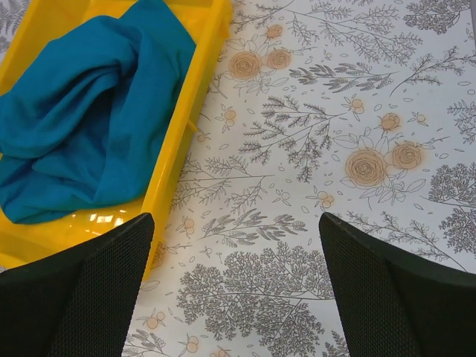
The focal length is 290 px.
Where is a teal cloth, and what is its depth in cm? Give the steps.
Location: (85, 117)
Edge pixels: (47, 220), (116, 19)
Span in the image = sqrt((116 - 47)^2 + (220 - 19)^2) = 213 px
Actual span ≈ 23.3 cm
Depth = focal length * actual span / span in the image = 290 * 23.3 / 213 = 31.7 cm
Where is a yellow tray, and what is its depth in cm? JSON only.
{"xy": [48, 18], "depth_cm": 36.8}
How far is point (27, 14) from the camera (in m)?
0.350
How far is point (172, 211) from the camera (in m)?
0.320
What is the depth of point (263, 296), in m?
0.282
